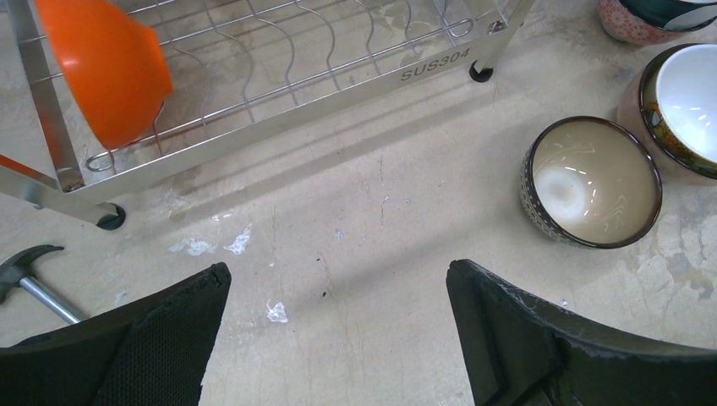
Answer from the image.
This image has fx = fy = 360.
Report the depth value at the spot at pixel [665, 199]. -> 35.5 cm
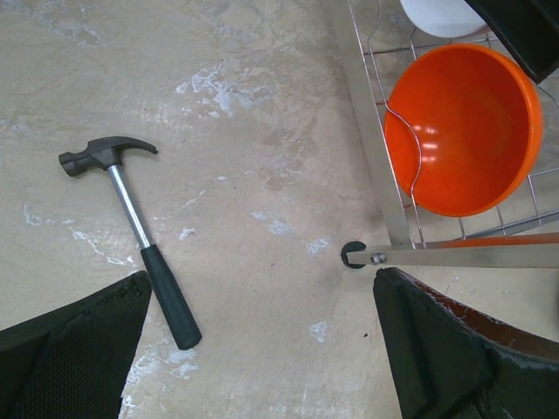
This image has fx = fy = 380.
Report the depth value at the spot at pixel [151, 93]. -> 29.8 cm
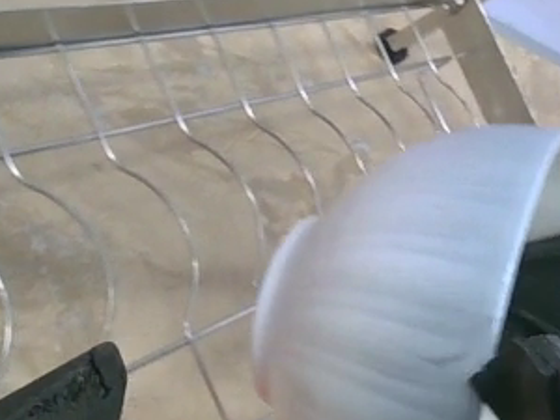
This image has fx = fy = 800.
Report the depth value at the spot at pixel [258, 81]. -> 43.8 cm
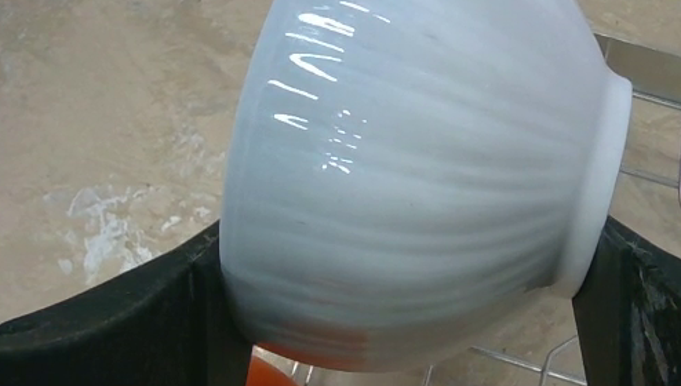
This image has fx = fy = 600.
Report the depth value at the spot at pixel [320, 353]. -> 10.9 cm
